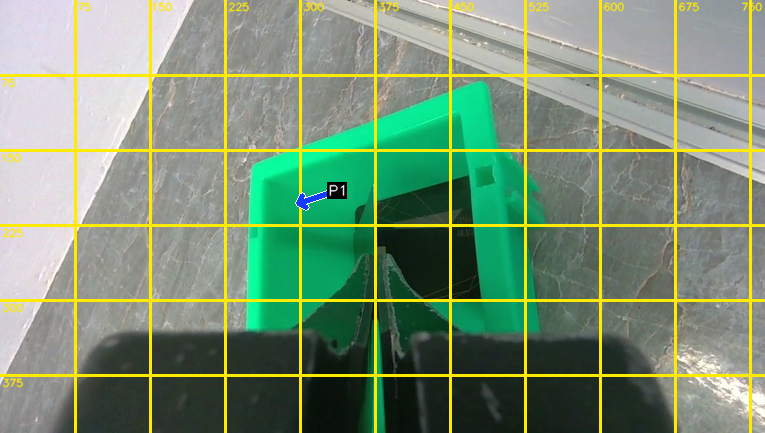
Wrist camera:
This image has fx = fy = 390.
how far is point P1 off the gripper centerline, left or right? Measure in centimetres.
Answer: Left: 4.0 centimeters.
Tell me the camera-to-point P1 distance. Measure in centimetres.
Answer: About 19.6 centimeters.
